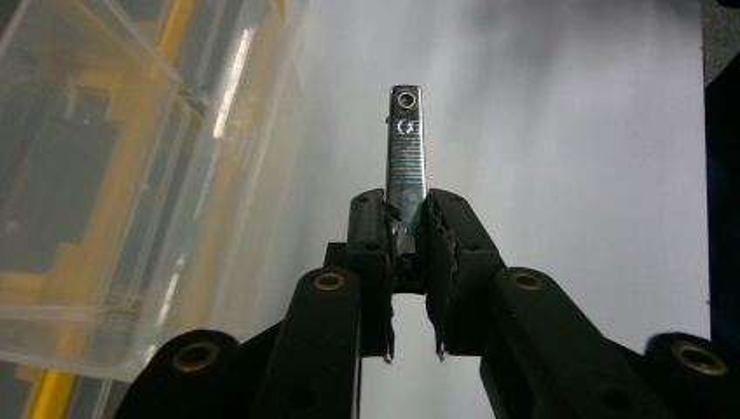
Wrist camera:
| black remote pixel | Not in the image. |
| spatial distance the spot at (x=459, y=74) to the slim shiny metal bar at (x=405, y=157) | 22.8cm. |
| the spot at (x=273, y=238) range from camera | 29.0cm. |
